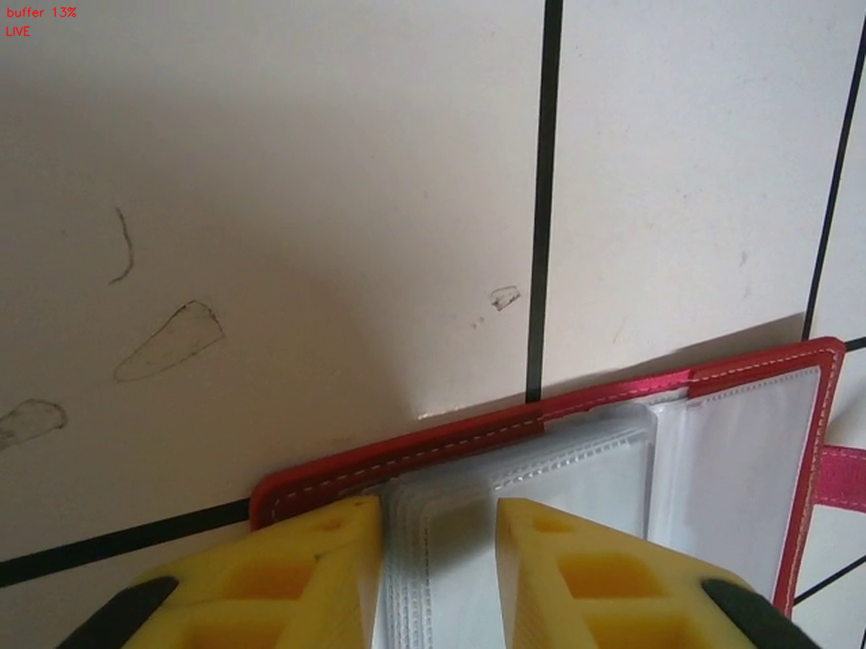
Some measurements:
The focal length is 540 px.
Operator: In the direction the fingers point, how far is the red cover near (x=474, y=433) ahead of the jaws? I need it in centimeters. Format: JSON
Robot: {"estimate_cm": 1.3}
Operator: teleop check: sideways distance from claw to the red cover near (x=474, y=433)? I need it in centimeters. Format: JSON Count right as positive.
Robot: {"right_cm": 0.7}
